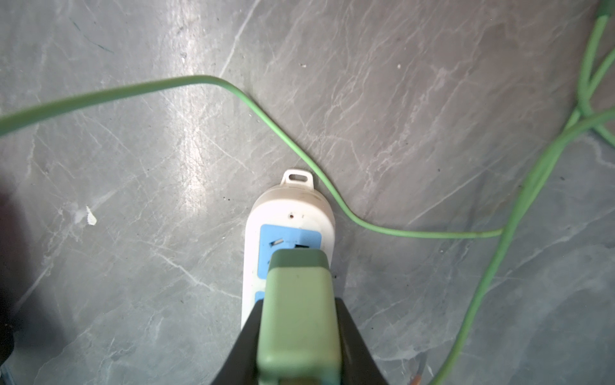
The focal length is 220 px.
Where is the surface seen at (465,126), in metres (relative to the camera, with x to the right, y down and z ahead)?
(0.096, -0.033, 0.126)

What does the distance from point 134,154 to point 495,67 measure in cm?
22.1

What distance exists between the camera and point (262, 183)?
143 millimetres

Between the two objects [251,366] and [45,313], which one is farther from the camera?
[45,313]

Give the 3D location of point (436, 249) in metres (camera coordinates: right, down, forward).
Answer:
(0.094, 0.040, 0.148)

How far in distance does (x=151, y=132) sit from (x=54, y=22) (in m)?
0.07

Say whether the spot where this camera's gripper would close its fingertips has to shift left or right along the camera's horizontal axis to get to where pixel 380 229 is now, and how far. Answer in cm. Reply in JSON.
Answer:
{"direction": "right", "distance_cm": 5.1}

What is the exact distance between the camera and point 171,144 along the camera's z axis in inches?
5.47

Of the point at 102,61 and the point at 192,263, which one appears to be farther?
the point at 192,263

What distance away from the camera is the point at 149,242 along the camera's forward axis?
161 mm

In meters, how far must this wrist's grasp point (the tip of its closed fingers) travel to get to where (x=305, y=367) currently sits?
0.03

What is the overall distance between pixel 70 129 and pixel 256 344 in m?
0.17

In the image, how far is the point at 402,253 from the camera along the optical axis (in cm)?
15.1

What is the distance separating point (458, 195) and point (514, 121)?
0.05 meters

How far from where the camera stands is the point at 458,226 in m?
0.14

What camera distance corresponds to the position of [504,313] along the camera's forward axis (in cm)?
15.9

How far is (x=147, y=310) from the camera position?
0.587 ft

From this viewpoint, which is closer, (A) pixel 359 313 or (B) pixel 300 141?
(B) pixel 300 141

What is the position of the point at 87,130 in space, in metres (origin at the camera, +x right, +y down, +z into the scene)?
(-0.139, -0.035, 0.140)

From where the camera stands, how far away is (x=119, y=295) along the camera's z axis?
17.6 cm

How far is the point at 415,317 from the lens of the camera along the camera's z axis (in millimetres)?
165

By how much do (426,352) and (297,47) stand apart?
22.9cm

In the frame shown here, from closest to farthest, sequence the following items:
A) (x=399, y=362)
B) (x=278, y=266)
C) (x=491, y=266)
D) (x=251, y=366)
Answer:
(x=251, y=366), (x=278, y=266), (x=491, y=266), (x=399, y=362)

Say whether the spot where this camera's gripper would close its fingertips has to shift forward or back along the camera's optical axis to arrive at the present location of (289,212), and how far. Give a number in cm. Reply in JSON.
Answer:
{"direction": "forward", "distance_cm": 2.0}

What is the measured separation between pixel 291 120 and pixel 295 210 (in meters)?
0.05

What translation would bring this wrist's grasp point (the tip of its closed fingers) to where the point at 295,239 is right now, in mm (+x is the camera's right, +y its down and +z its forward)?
(-4, -24, 24)

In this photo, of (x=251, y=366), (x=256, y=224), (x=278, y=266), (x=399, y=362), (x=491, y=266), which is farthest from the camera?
(x=399, y=362)
